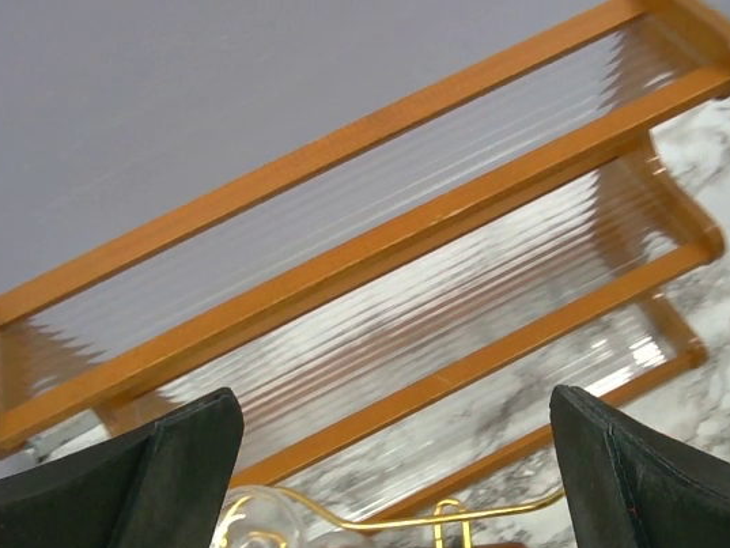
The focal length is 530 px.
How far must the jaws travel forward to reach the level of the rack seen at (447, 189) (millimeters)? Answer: 196
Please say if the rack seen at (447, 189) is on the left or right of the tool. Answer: right
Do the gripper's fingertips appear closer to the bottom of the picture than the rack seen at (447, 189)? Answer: yes
